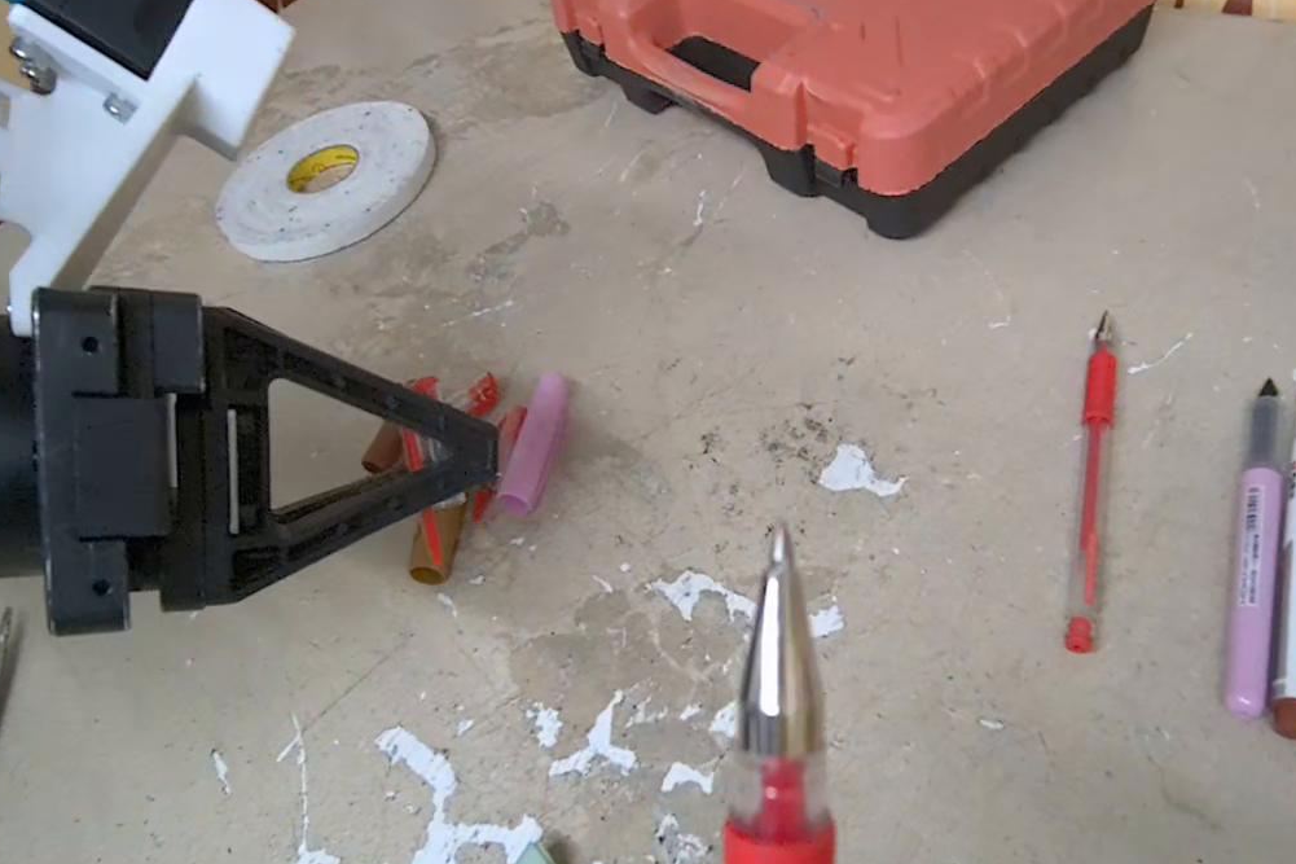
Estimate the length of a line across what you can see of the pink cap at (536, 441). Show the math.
Actual span: about 5.8 cm
Edges: (509, 513), (561, 378)
Apparent span = sqrt((561 - 509)^2 + (513 - 378)^2) = 145 px
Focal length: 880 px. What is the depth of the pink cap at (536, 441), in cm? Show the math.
Distance from the camera = focal length * actual span / apparent span = 880 * 5.8 / 145 = 35.2 cm
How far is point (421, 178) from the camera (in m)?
0.476
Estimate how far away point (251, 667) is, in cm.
31.8
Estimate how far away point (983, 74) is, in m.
0.357
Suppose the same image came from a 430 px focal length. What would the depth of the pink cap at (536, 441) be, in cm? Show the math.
Distance from the camera = focal length * actual span / apparent span = 430 * 5.8 / 145 = 17.2 cm
